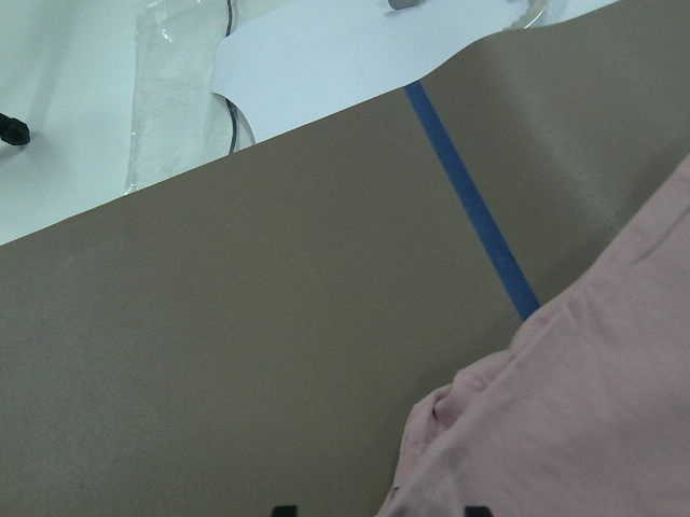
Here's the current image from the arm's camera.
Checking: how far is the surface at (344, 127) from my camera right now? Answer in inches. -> Close to 11.9 in.
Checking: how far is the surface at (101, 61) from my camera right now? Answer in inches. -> Close to 23.0 in.
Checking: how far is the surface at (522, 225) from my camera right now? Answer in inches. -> Close to 9.6 in.
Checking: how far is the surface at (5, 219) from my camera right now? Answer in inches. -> Close to 19.6 in.
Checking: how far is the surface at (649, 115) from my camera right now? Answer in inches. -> Close to 10.0 in.
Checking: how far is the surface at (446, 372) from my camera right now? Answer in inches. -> Close to 8.7 in.
